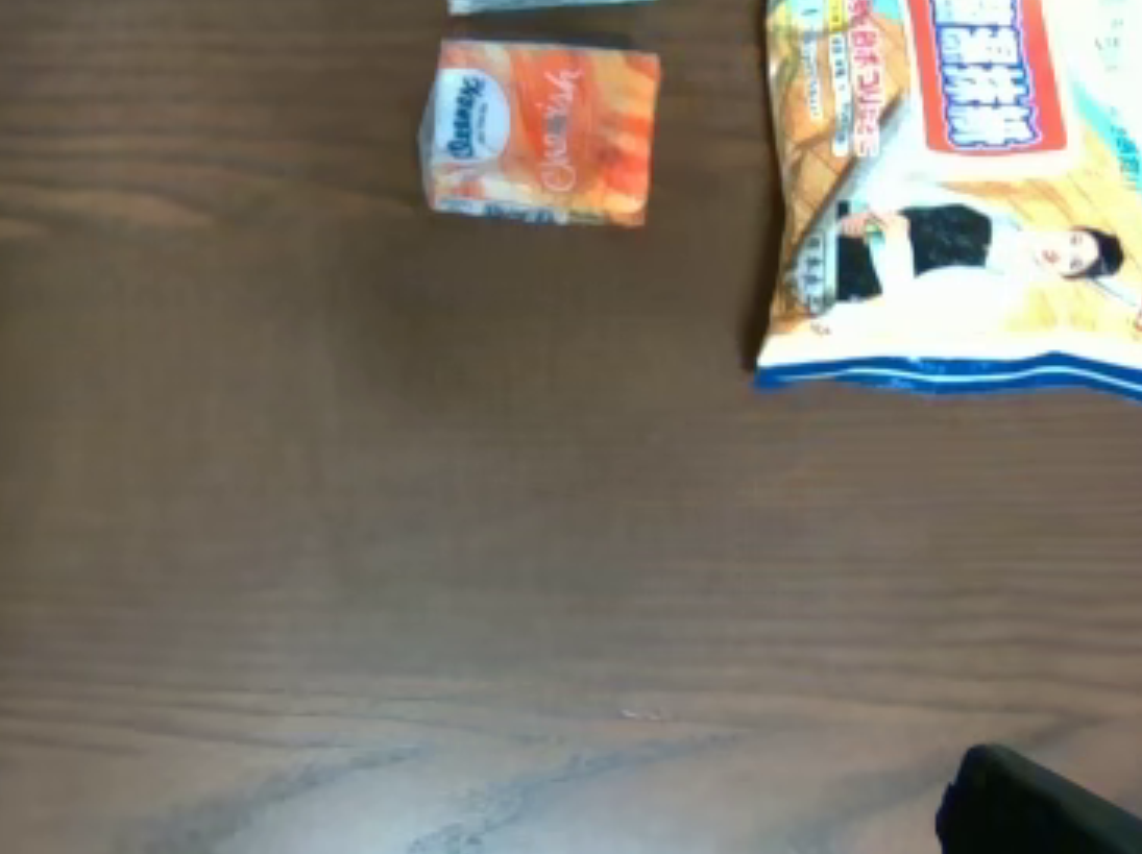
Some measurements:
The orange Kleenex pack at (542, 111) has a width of 7.3 cm.
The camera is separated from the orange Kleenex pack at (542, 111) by 32.6 cm.
